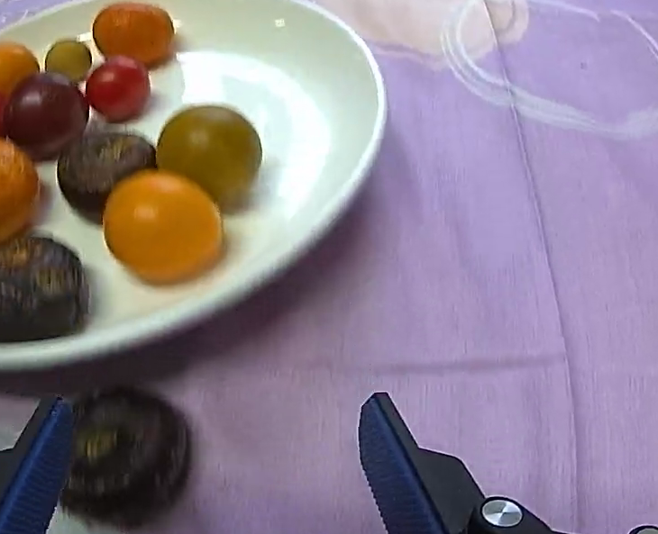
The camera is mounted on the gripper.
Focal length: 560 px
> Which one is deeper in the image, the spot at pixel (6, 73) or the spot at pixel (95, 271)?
The spot at pixel (6, 73) lies farther out.
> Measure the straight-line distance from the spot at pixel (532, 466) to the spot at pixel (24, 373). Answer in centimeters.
16.6 cm
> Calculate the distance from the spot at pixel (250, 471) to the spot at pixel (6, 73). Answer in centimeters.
About 22.9 cm apart.
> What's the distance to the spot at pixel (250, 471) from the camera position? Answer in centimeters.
Approximately 15.1 cm.
